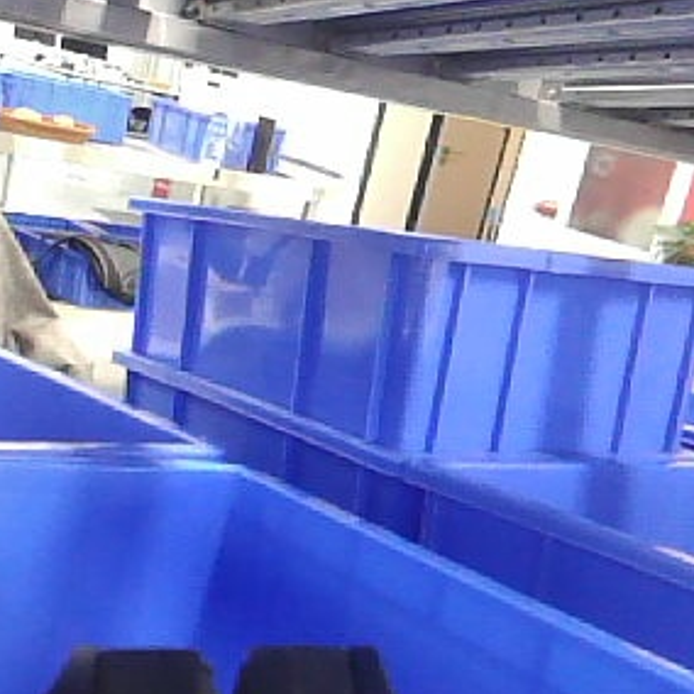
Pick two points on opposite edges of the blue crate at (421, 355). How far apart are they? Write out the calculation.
True size ≈ 15.8 cm
Edge pixels: (409, 451), (436, 238)
Apparent size = √((436 - 409)² + (451 - 238)²) = 215 px
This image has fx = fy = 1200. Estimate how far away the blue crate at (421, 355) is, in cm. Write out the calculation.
Depth = focal length · true size / apparent size = 1200 · 15.8 / 215 = 88.2 cm
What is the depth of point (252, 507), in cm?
70.4
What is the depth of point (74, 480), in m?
0.677
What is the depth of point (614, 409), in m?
0.935
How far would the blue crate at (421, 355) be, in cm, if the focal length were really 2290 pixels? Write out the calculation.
Depth = focal length · true size / apparent size = 2290 · 15.8 / 215 = 168.3 cm
